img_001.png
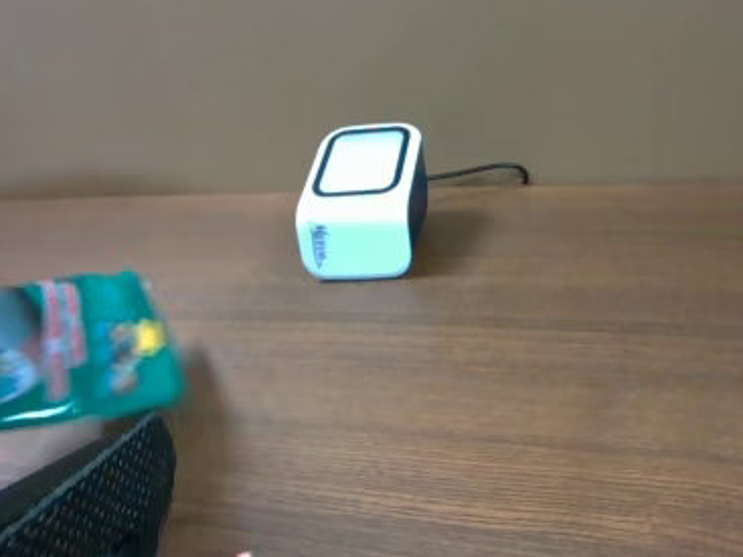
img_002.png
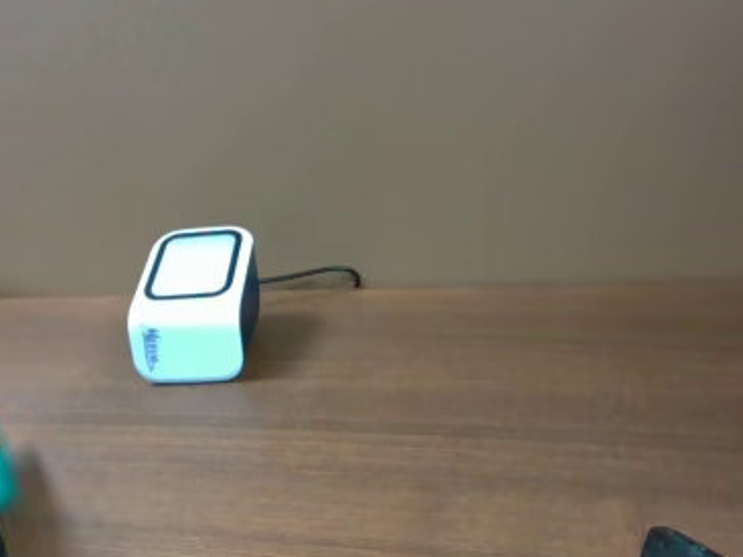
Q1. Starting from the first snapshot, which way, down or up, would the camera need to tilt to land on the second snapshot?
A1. up

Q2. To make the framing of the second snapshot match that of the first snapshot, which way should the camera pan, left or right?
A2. left

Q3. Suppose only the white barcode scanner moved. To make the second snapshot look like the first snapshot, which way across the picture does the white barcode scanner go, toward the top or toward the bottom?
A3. toward the top

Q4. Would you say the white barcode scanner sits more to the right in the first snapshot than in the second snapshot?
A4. yes

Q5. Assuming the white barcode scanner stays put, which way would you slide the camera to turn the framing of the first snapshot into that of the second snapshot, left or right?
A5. right

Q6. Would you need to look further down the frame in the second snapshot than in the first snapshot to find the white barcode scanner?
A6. yes

